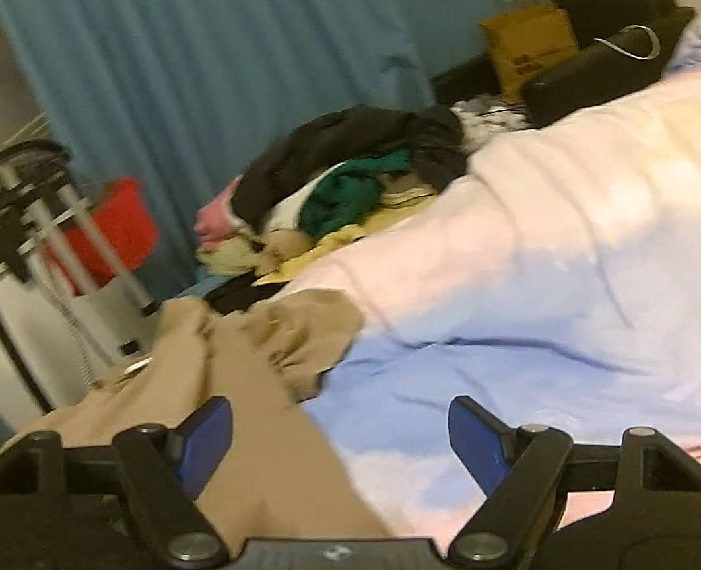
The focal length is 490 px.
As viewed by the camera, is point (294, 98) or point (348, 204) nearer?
point (348, 204)

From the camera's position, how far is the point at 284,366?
429 millimetres

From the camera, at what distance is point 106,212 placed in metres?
1.089

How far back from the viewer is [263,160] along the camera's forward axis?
3.781ft

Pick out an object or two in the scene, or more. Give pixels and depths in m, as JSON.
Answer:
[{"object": "tan garment", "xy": [259, 408], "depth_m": 0.385}]

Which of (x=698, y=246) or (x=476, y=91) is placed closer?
(x=698, y=246)

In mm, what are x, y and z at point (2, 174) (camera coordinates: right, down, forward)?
(-759, -246, 861)

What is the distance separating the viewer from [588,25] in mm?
1242

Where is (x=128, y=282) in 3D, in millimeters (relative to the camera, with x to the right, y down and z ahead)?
(-564, -8, 1164)

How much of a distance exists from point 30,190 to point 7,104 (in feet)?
2.864

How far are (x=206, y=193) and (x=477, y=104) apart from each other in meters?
0.887

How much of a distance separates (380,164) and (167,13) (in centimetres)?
84.6

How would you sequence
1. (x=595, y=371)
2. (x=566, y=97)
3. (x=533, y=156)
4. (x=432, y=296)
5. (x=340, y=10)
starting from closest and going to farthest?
(x=595, y=371) → (x=432, y=296) → (x=533, y=156) → (x=566, y=97) → (x=340, y=10)

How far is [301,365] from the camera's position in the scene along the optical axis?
1.391 ft

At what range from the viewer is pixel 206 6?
4.251 feet

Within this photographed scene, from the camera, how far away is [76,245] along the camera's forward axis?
110.4 centimetres

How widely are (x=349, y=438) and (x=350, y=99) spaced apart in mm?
1350

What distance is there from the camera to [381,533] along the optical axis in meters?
0.256
